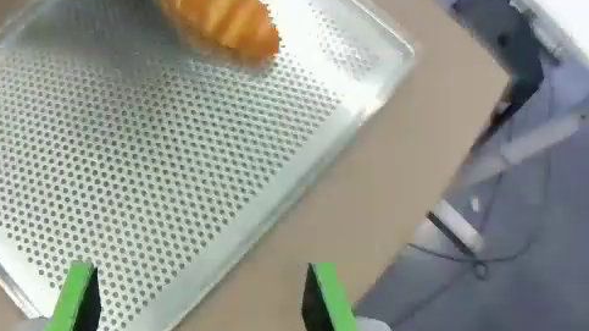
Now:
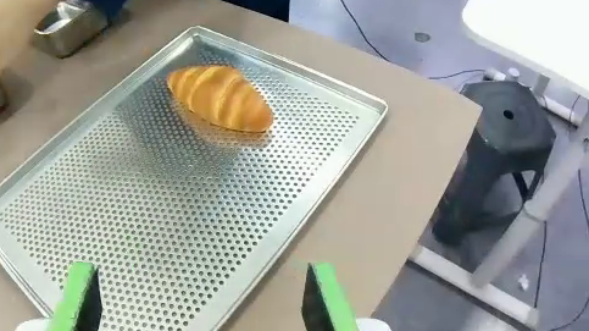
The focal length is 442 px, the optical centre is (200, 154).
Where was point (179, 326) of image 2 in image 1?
[145, 298]
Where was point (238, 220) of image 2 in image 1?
[222, 173]
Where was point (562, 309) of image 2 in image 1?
[505, 242]
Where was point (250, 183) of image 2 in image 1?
[241, 126]
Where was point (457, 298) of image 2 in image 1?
hidden
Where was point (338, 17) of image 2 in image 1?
out of view
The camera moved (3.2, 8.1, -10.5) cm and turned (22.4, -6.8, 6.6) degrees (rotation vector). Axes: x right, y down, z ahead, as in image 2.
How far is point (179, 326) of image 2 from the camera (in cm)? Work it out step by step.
Match in image 1: (145, 298)
Lens distortion: too large to triangulate
Estimated depth ≈ 36.6 cm
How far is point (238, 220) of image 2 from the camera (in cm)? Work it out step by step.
Match in image 1: (222, 173)
Lens distortion: small
Corrected for the turn = (222, 173) rotated by (-22.4, 6.8, -6.6) degrees = (294, 354)
Disparity in y = 354 - 220 = 134 px
Pixels from centre = 354 - 154 = 200 px
Depth = (focal length × move down - pixels from centre × move ahead) / disparity = (442 × 8.1 - 200 × (-10.5)) / 134 = (3580.2 - (-2100)) / 134 = 5680.2 / 134 = 42.4 cm
